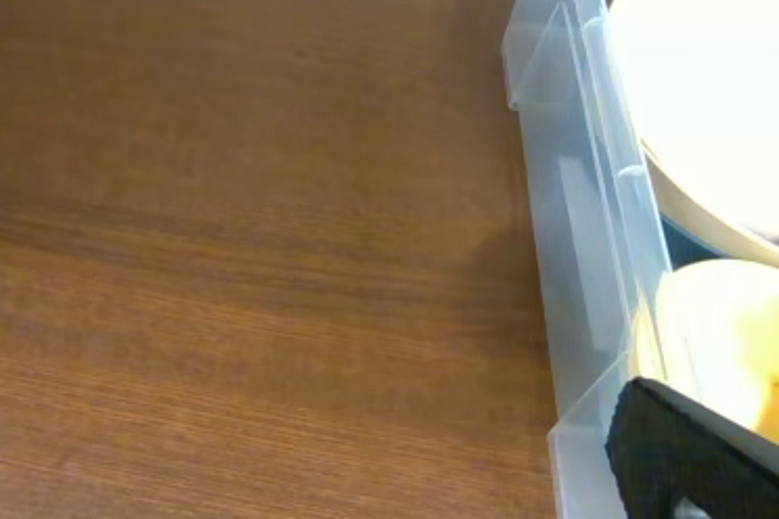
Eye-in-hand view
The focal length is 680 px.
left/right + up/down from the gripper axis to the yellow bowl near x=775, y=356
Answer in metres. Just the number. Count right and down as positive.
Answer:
0.233, 0.148
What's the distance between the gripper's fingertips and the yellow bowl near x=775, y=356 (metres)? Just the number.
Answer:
0.333
